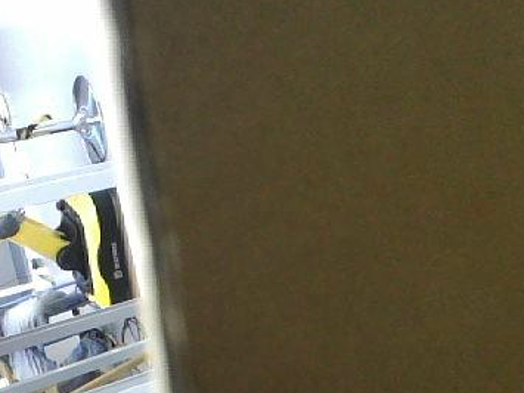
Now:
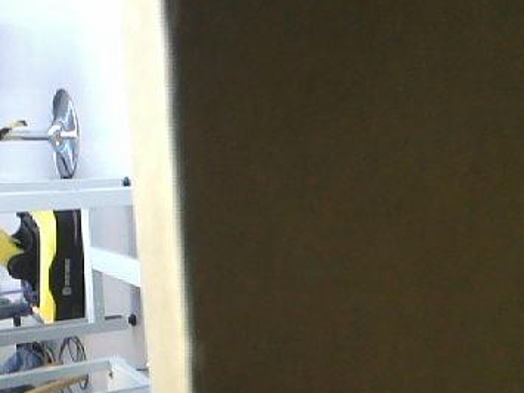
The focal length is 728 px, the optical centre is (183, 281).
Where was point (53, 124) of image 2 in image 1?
[77, 113]
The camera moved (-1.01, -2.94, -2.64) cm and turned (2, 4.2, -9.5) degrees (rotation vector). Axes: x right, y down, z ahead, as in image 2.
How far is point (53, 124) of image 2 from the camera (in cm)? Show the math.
Match in image 1: (77, 113)
Lens distortion: small
With the camera's turn undone = (77, 113) rotated by (-2, -4.2, 9.5) degrees = (51, 118)
Disparity in y = 118 − 124 = -6 px, too small to triangulate
Depth ≈ 395.4 cm
